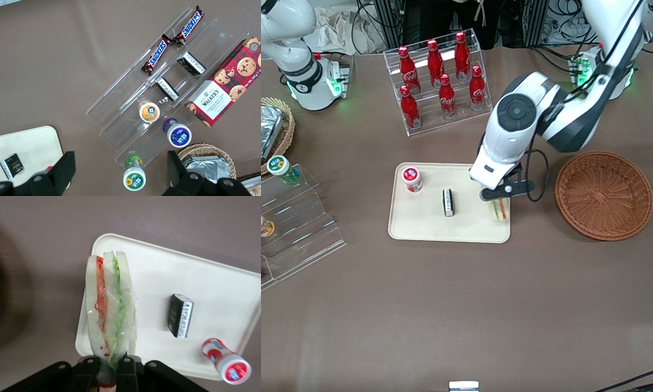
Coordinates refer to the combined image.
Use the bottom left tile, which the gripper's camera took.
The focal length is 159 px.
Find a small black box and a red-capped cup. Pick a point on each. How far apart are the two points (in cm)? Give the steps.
Small black box: at (180, 315), depth ≈ 30.2 cm
Red-capped cup: at (226, 362), depth ≈ 31.8 cm
Gap across the image ≈ 13.7 cm
Depth gap = 31.8 − 30.2 = 1.6 cm
Straight-line distance = √(gap across the image² + depth gap²) = √(13.7² + 1.6²) = 13.8 cm
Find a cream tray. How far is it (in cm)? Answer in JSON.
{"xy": [211, 285], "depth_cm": 34.3}
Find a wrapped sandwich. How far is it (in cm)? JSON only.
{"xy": [109, 314], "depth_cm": 14.0}
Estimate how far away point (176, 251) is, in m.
0.316
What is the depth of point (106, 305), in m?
0.145
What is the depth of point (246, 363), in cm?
31.2
